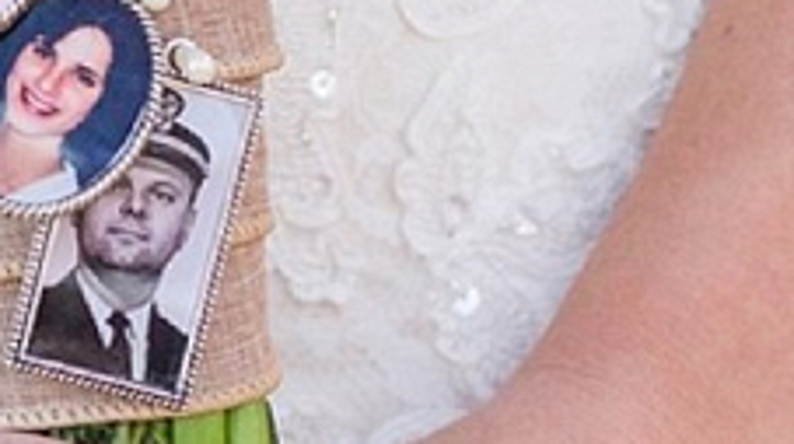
Please, the length of the rectangular photo pendant at (141, 256)?
[A] 2.8cm
[B] 5.3cm
=> B
What's the rectangular photo pendant at (141, 256)'s width?
[A] 11.6cm
[B] 2.9cm
[C] 5.8cm
=> B
